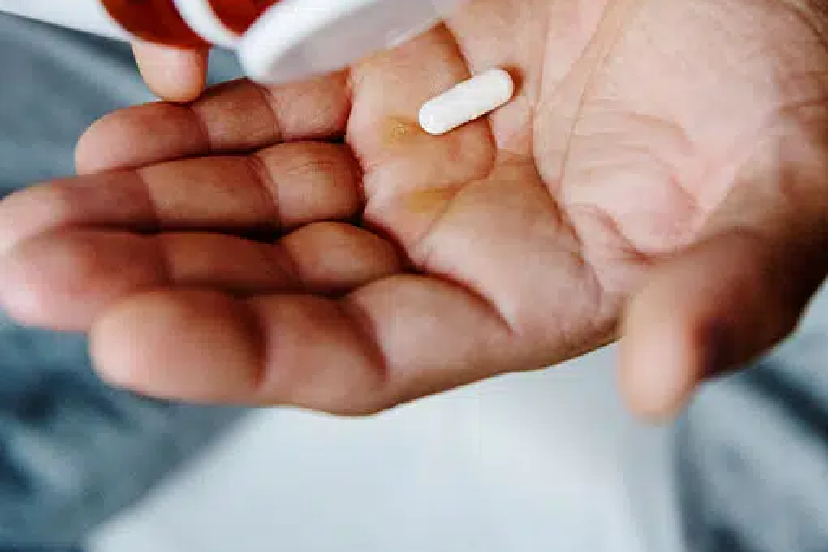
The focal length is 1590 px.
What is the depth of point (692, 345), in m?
0.208
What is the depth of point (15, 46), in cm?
37.2
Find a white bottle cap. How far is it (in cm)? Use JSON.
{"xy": [361, 8], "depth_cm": 25.0}
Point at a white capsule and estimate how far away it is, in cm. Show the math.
Pixel: (466, 101)
Edge pixels: (419, 125), (512, 78)
Size in pixels = √((512 − 419)² + (125 − 78)²) = 104 px
True size ≈ 2.0 cm
Depth = focal length × true size / size in pixels = 1590 × 2.0 / 104 = 30.6 cm
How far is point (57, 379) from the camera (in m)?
0.315
